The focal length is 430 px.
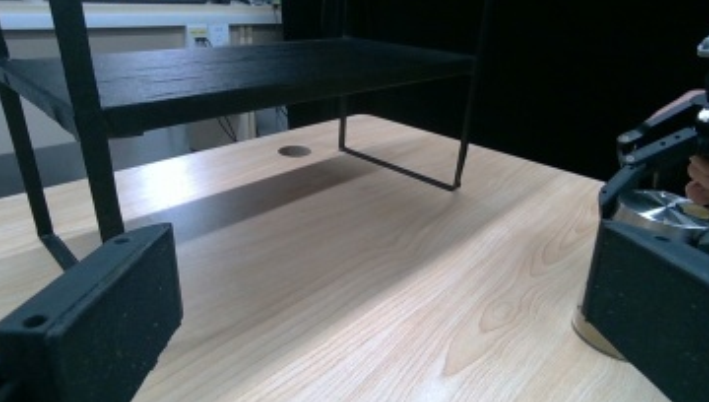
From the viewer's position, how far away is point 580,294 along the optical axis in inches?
15.90

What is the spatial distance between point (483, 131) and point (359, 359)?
1.261 m

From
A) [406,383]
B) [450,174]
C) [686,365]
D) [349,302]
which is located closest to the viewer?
[686,365]

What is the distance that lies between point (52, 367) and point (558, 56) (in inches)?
55.31

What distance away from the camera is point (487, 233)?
0.500m

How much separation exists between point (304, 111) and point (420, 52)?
125.7 cm

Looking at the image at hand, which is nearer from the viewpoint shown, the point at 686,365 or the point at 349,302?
the point at 686,365

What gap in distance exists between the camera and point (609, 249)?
0.090m

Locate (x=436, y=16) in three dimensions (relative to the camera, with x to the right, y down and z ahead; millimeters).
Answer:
(274, -622, 1473)

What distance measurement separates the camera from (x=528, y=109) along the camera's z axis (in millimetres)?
1334

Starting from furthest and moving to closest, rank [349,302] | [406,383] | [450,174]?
[450,174], [349,302], [406,383]

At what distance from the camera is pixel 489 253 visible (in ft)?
1.512

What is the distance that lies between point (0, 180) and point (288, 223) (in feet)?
4.754

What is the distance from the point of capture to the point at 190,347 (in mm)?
309

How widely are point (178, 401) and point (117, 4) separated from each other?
1683mm

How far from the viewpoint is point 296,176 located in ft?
2.031

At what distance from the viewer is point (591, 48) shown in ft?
3.885

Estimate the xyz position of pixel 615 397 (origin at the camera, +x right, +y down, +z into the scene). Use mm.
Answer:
(180, 136, 299)

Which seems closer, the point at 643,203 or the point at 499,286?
the point at 643,203

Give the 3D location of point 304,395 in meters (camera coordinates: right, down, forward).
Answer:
(-0.034, 0.130, 0.281)

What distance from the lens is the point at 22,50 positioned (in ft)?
4.222

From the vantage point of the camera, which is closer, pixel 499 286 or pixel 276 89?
pixel 276 89

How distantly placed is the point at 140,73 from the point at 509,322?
1.180 feet
